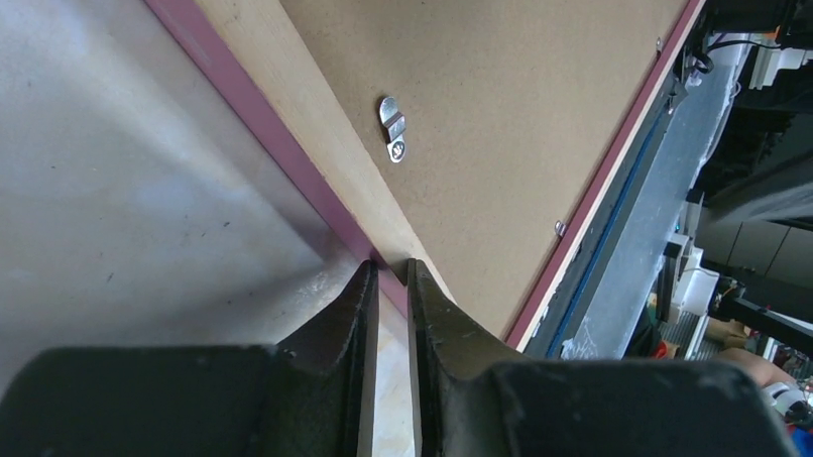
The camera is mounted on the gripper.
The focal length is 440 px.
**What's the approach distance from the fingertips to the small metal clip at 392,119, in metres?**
About 0.036 metres.

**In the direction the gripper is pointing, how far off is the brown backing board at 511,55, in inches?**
3.8 inches in the pointing direction.

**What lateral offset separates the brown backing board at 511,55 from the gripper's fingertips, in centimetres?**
Should be 5.3 centimetres to the right.

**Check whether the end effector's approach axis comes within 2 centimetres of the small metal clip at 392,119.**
nope

